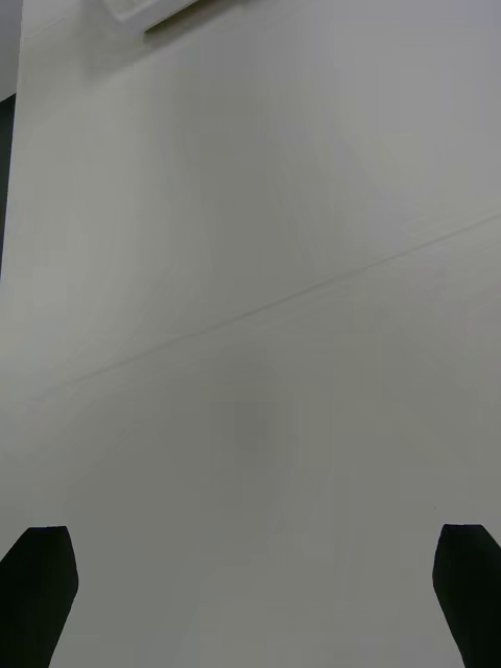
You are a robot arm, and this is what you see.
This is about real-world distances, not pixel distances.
pixel column 359, row 445 to pixel column 336, row 122 straight line: 0.284 meters.
camera range to pixel column 252, row 418: 0.289 meters.
pixel column 273, row 127 depth: 0.393 meters.
Euclidean pixel column 231, row 379–pixel column 70, row 377: 0.156 meters.
pixel column 359, row 445 z distance from camera: 0.258 meters.
